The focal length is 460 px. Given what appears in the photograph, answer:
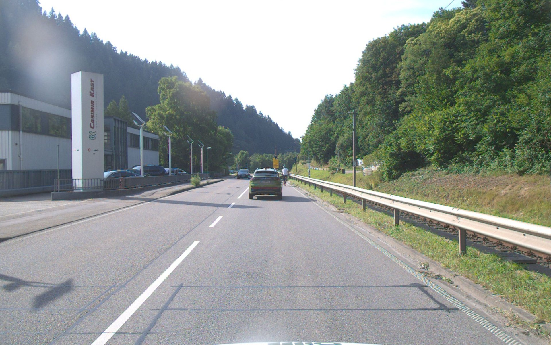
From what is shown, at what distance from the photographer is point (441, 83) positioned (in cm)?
4182

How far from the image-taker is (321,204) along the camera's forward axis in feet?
65.7

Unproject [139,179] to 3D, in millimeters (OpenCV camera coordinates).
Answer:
(-8349, 555, 27620)

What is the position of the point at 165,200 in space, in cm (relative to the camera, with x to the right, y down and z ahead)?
(-543, 138, 2206)

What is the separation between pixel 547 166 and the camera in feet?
76.5

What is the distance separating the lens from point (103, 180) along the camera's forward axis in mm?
23860

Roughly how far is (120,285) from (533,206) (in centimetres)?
1913

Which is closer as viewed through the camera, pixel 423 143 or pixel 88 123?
pixel 88 123

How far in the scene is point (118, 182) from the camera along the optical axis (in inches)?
961

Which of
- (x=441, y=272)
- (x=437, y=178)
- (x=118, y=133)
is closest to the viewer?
(x=441, y=272)

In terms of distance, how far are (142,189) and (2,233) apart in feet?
57.1

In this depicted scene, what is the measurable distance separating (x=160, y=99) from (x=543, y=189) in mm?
63725

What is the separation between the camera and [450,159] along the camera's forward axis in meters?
35.9

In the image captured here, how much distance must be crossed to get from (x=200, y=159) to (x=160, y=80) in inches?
547

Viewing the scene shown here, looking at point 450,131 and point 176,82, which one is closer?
point 450,131

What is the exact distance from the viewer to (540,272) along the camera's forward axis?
6.41 meters

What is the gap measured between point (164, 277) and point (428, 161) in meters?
38.5

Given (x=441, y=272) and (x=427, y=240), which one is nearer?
(x=441, y=272)

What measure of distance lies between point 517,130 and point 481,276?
24.2 meters

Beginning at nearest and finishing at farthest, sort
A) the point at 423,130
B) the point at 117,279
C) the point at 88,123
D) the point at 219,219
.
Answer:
the point at 117,279 → the point at 219,219 → the point at 88,123 → the point at 423,130

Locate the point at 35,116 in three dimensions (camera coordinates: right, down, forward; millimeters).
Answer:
(-16964, -3528, 32102)

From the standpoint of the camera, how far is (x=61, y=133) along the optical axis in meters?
36.2

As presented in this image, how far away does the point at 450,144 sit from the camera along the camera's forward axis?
33.7m
